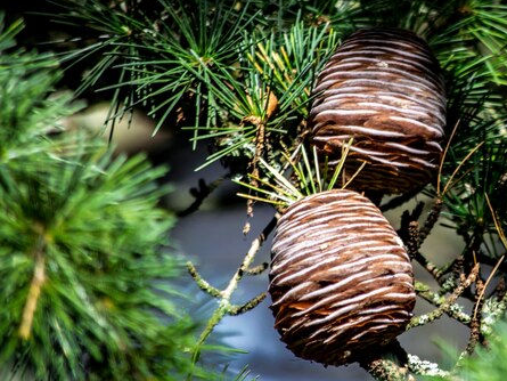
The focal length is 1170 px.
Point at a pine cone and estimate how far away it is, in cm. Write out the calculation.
Location: (340, 278)
Edges: (330, 192), (346, 363)
Size in the image = sqrt((346 - 330)^2 + (363 - 192)^2) = 172 px
Actual size ≈ 7.0 cm
Depth = focal length * actual size / size in the image = 1170 * 7.0 / 172 = 47.6 cm
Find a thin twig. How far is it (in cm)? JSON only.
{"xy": [231, 289], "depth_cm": 53.8}
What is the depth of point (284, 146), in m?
0.54
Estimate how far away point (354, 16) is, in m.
0.60
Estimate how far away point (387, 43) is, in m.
0.54
